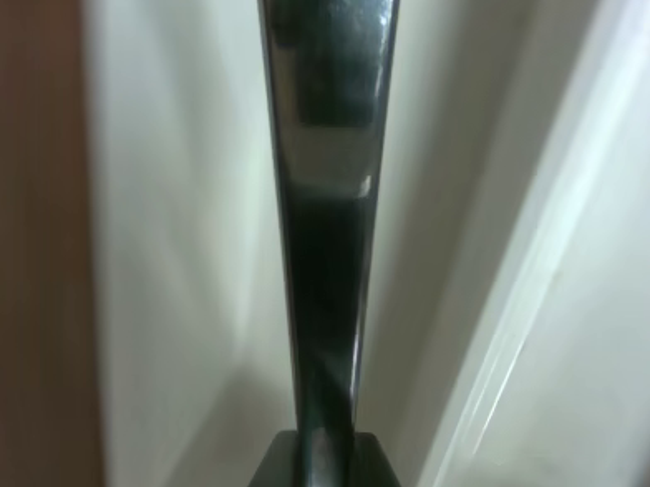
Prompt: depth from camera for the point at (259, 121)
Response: 189 mm

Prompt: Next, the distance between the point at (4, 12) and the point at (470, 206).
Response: 197 mm

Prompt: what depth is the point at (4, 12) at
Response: 215 mm

